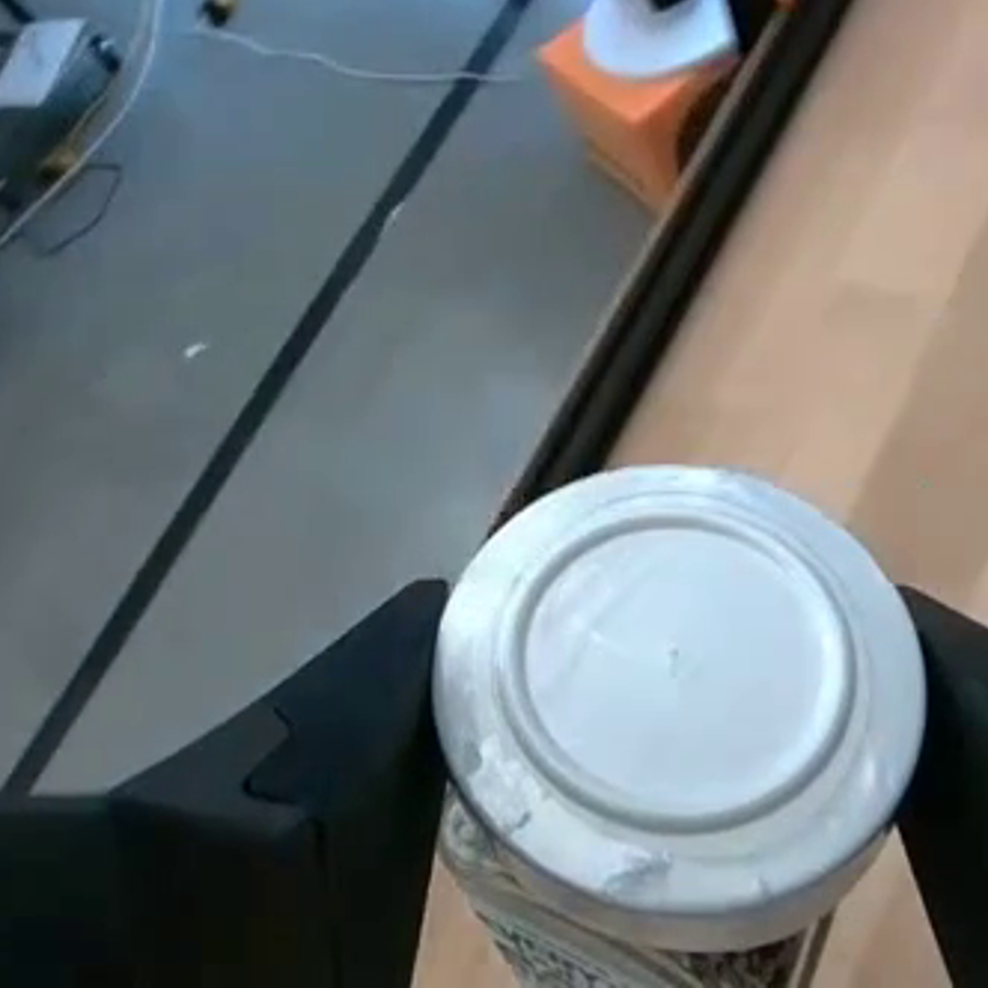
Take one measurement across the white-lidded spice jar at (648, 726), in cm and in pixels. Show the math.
True size: about 4.3 cm
Opposite edges: (435, 726), (924, 726)
Size in pixels = 924 - 435 = 489 px
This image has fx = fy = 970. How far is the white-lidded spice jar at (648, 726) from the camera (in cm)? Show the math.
Distance from the camera = focal length * true size / size in pixels = 970 * 4.3 / 489 = 8.5 cm
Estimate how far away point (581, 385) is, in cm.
38.8
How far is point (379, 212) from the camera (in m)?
1.999
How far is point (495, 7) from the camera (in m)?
2.206
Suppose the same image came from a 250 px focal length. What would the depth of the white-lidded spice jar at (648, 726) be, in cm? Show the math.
Distance from the camera = focal length * true size / size in pixels = 250 * 4.3 / 489 = 2.2 cm
